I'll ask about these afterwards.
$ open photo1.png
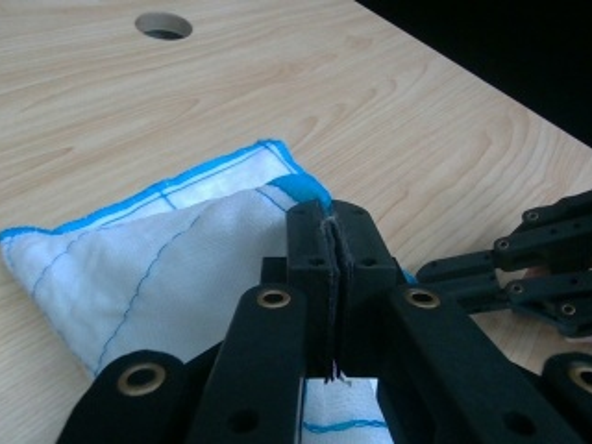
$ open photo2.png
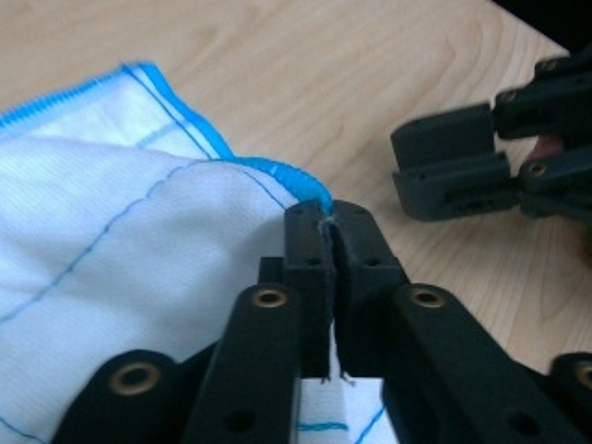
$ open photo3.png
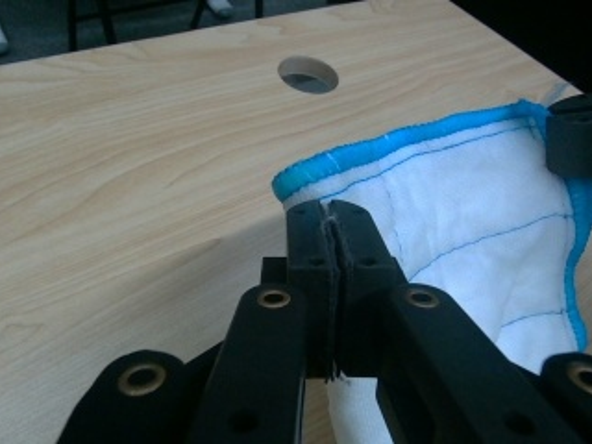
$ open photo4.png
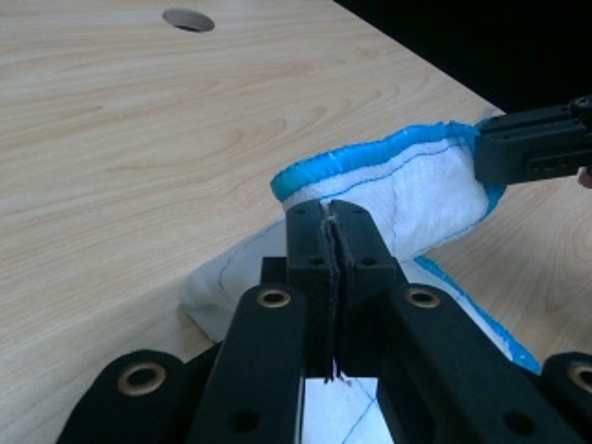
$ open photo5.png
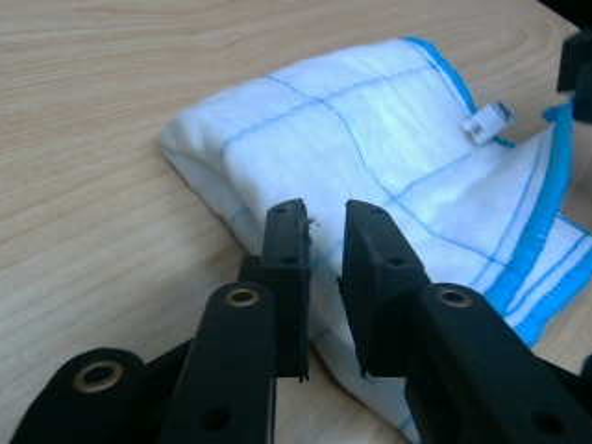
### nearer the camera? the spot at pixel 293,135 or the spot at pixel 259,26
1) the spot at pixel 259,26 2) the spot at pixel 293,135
2) the spot at pixel 293,135

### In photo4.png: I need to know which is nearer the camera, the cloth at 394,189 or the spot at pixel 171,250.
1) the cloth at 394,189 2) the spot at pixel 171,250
1) the cloth at 394,189

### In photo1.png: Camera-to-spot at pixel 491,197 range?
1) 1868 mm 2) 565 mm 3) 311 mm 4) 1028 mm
3) 311 mm

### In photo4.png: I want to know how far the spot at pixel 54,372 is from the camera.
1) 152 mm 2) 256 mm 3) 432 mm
1) 152 mm

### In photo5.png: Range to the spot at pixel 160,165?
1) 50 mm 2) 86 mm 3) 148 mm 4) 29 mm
3) 148 mm

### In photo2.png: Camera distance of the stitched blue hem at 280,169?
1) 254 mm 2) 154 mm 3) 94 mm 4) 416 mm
2) 154 mm

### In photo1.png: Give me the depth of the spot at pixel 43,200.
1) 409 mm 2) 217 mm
2) 217 mm

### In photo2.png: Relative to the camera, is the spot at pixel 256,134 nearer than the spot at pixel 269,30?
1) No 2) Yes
2) Yes

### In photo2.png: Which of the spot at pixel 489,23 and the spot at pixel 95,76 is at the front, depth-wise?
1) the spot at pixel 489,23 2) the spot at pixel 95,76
2) the spot at pixel 95,76

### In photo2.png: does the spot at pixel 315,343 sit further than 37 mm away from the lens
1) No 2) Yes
2) Yes

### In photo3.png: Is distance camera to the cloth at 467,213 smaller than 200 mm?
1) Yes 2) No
1) Yes

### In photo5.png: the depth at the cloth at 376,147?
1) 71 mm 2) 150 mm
2) 150 mm

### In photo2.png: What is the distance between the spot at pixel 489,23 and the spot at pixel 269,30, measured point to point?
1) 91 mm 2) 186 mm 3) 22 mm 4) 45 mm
2) 186 mm

